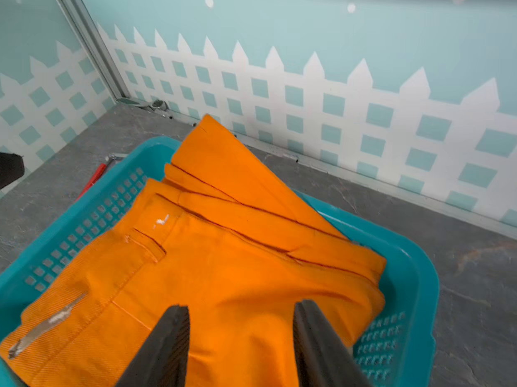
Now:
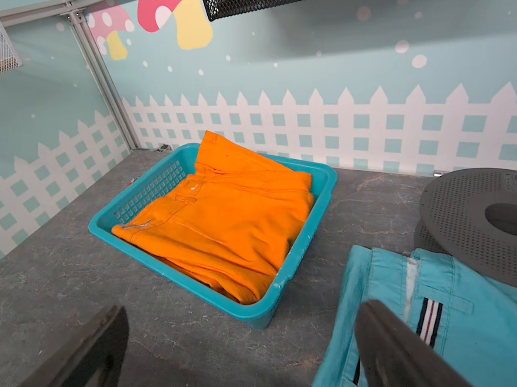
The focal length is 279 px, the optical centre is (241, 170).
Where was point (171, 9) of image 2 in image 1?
out of view
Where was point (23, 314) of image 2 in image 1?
out of view
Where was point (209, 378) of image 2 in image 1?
out of view
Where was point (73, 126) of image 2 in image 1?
[23, 67]
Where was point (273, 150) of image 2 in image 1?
[312, 146]
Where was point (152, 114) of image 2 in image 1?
[139, 55]
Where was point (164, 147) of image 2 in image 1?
[157, 103]
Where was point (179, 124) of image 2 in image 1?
[176, 77]
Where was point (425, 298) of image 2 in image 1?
out of view
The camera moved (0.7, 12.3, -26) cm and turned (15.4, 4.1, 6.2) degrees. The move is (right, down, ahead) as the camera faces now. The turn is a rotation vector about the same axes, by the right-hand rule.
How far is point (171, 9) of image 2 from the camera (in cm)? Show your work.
Match in image 1: out of view, so can't triangulate
Depth ≈ 64.0 cm
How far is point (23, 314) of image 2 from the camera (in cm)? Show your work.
Match in image 1: out of view, so can't triangulate
Depth ≈ 48.7 cm
